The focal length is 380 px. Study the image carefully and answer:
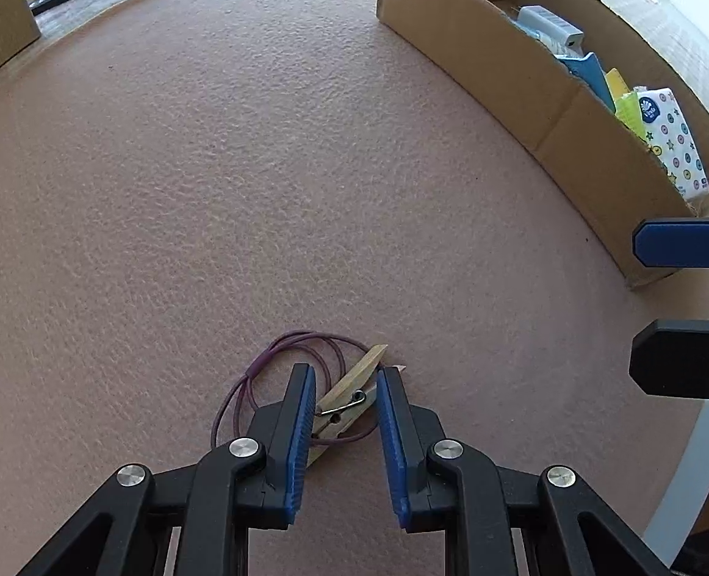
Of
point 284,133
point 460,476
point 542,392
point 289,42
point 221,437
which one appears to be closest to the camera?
point 460,476

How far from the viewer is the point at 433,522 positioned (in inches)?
2.62

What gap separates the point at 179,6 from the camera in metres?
0.208

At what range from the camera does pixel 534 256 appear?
0.561 ft

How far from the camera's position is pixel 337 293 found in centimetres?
15.1

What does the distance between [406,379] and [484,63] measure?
0.172m

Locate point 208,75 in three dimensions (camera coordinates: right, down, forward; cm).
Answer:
(-8.5, -12.4, 18.3)

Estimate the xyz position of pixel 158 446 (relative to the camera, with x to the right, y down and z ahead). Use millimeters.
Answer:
(-75, 62, 122)

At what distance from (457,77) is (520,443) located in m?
0.205

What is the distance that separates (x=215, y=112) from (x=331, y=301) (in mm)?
120

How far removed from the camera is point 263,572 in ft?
0.365

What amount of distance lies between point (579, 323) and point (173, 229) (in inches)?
7.77

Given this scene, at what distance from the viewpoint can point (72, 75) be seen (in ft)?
0.575

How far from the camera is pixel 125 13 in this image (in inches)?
7.94

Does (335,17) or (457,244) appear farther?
(335,17)

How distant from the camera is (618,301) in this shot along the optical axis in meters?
0.171

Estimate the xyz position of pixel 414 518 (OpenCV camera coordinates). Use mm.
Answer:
(13, 48, 67)

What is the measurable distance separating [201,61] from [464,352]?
0.219 metres

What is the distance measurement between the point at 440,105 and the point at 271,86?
0.318 ft

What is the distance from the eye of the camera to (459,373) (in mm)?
147

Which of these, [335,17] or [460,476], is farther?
[335,17]

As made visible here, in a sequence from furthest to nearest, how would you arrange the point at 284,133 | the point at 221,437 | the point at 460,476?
the point at 284,133, the point at 221,437, the point at 460,476

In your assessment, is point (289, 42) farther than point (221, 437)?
Yes
